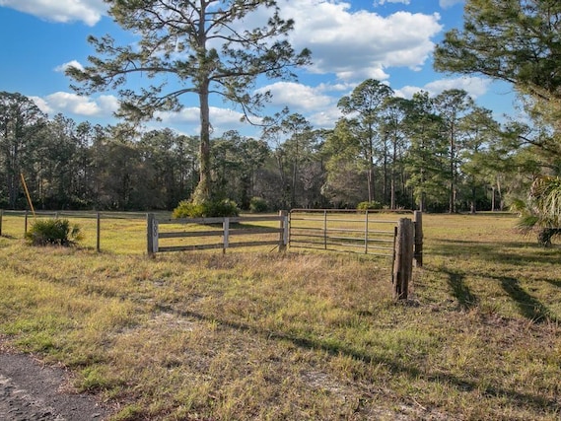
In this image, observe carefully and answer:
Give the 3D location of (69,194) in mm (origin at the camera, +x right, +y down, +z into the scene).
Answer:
(-27453, -2052, 52914)

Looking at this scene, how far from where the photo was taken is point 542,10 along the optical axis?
11.4 m

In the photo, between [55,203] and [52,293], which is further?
[55,203]

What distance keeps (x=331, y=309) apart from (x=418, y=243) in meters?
4.03

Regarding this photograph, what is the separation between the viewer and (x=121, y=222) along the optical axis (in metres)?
24.1

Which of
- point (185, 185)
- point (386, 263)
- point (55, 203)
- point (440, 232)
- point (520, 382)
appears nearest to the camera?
point (520, 382)

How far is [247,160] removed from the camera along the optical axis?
202 feet

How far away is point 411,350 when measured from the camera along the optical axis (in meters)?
4.45

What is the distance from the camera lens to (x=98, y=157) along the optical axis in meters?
50.9

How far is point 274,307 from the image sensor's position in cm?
595

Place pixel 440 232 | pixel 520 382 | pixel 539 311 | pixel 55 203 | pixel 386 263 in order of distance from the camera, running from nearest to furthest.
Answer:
1. pixel 520 382
2. pixel 539 311
3. pixel 386 263
4. pixel 440 232
5. pixel 55 203

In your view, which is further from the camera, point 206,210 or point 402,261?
point 206,210

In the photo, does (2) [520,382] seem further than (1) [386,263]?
No

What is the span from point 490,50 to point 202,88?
1538cm

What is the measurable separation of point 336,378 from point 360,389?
0.28 metres

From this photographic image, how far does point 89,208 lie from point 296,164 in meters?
29.1

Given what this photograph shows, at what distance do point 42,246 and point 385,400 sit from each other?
10.8 metres

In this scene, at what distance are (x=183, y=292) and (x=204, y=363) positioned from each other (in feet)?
9.98

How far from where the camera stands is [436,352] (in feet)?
14.5

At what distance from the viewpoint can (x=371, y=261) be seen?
383 inches

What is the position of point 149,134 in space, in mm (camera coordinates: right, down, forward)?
(-16179, -9375, 49959)

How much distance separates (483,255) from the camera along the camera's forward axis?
10570 mm

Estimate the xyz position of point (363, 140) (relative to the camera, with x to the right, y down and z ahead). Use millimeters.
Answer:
(10010, -8449, 48215)
